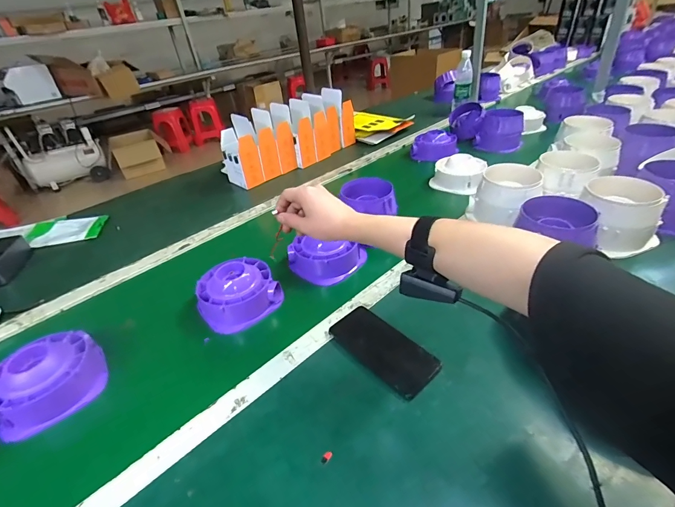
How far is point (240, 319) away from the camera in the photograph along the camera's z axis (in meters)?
0.573

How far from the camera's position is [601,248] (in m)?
0.612

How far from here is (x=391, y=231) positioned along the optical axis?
402 millimetres

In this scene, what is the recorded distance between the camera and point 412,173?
1.048 metres

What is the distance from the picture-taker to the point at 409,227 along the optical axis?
38.9 cm

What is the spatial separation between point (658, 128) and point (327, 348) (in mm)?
915

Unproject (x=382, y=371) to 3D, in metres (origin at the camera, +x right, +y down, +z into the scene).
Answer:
(0.061, 0.159, 0.471)

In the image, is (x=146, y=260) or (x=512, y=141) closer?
(x=146, y=260)

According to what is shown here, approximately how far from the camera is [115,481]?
39.7cm

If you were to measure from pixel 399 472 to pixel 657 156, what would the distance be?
844 mm

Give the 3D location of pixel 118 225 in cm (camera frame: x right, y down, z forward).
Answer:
(-55.1, -6.9, 87.7)

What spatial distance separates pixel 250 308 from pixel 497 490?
1.340ft

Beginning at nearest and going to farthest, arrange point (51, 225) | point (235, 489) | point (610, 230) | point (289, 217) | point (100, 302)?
1. point (235, 489)
2. point (289, 217)
3. point (610, 230)
4. point (100, 302)
5. point (51, 225)

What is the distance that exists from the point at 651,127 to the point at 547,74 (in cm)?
125.1

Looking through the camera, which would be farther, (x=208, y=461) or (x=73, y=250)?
(x=73, y=250)

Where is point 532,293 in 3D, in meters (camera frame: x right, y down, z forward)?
(0.173, 0.036, 0.308)

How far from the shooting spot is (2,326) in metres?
0.614

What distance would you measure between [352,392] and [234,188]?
0.741m

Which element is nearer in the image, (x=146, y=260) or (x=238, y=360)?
(x=238, y=360)

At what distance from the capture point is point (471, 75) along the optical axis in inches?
50.05

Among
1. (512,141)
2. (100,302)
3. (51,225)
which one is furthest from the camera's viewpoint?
(512,141)

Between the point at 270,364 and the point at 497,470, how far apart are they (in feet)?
1.007

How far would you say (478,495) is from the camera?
35.3 centimetres
